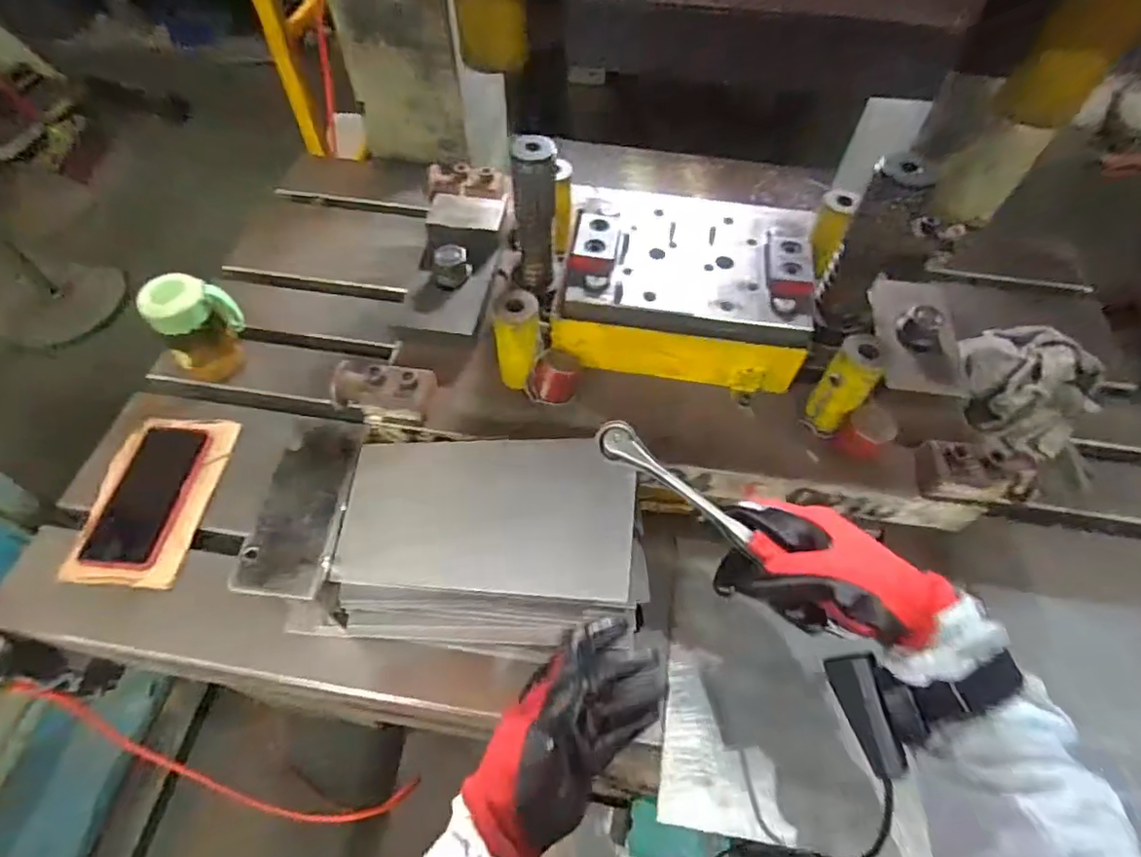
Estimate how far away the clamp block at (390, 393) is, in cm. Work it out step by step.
Edges: (330, 384), (431, 399)
Real span ≈ 9.4 cm
Apparent span = √((431 - 330)² + (399 - 384)²) = 102 px
Focal length ≈ 590 px
Depth = focal length × real span / apparent span = 590 × 9.4 / 102 = 54.4 cm
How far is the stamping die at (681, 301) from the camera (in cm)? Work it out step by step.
Edges: (560, 276), (814, 306)
Real span ≈ 25.7 cm
Apparent span = √((814 - 560)² + (306 - 276)²) = 256 px
Depth = focal length × real span / apparent span = 590 × 25.7 / 256 = 59.2 cm
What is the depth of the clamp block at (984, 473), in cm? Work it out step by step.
Edges: (915, 467), (1037, 479)
Real span ≈ 10.7 cm
Apparent span = √((1037 - 915)² + (479 - 467)²) = 123 px
Depth = focal length × real span / apparent span = 590 × 10.7 / 123 = 51.3 cm
